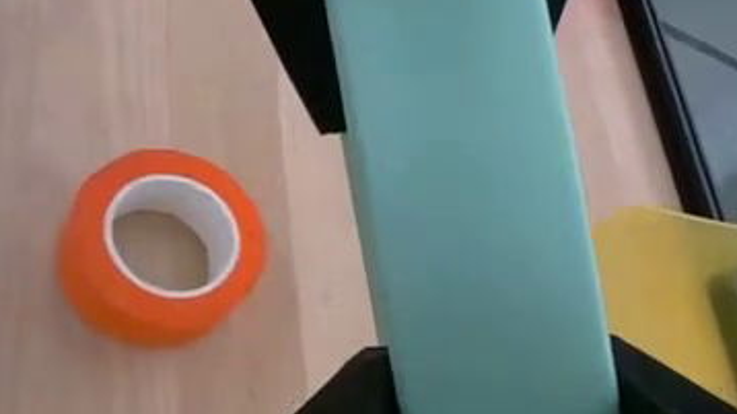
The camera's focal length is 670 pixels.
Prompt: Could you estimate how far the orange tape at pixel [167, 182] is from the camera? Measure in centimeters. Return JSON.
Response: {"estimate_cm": 22.0}

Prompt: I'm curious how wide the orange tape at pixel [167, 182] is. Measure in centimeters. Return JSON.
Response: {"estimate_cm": 5.8}

